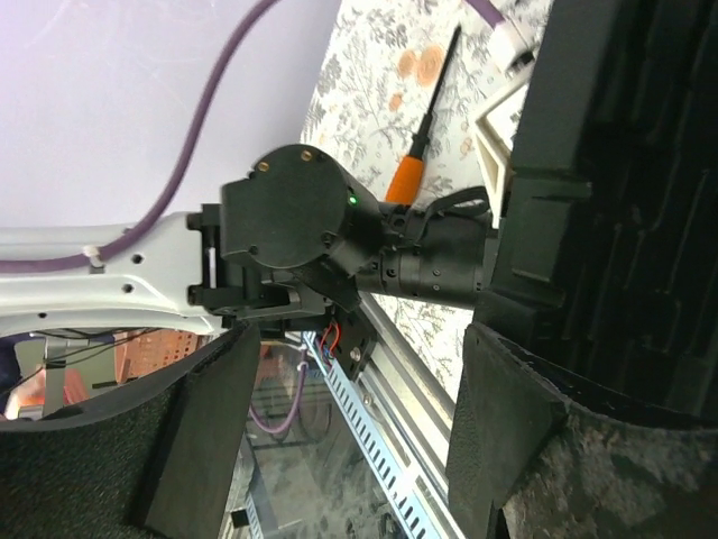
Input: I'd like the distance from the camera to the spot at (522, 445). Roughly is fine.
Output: Approx. 4in
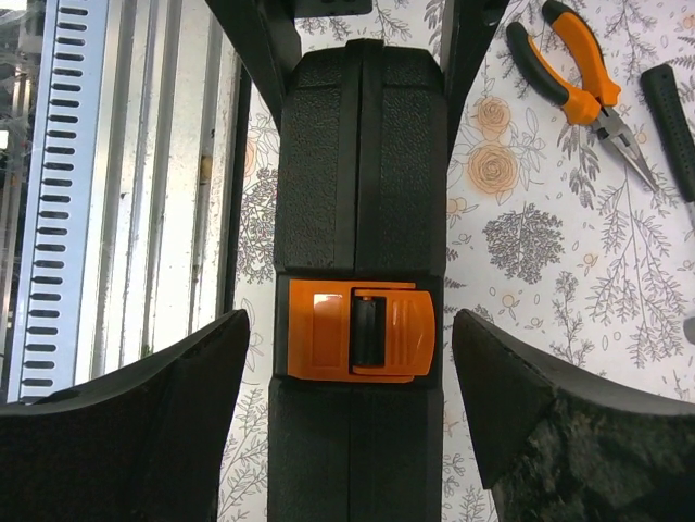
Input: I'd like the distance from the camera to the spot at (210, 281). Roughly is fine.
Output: Approx. 12in
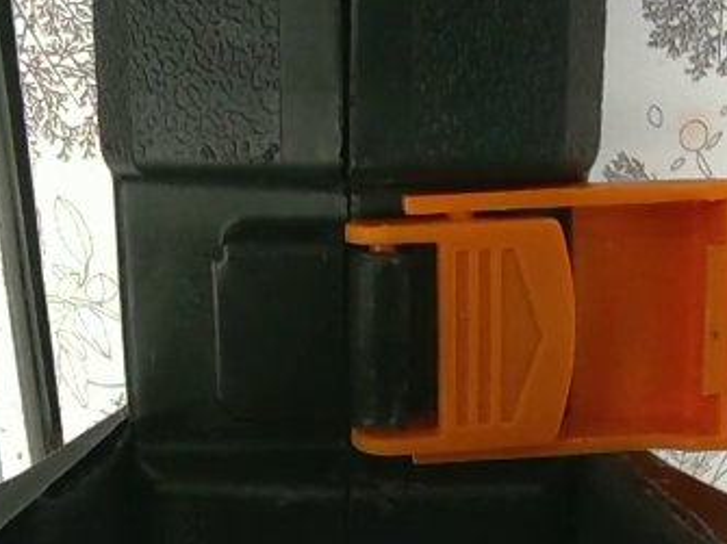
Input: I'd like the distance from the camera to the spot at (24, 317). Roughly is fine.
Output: Approx. 10in
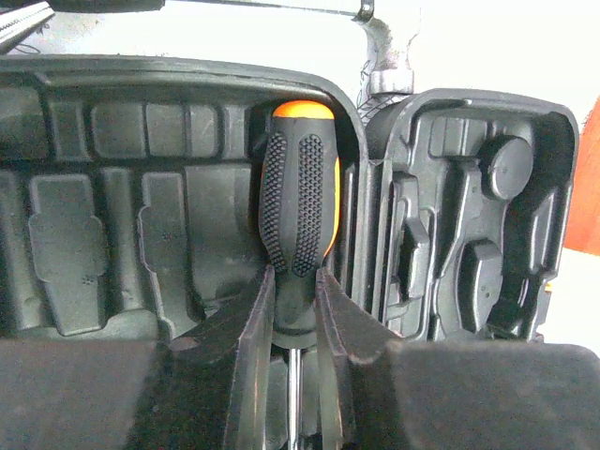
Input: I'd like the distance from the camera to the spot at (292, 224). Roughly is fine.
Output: Approx. 5in
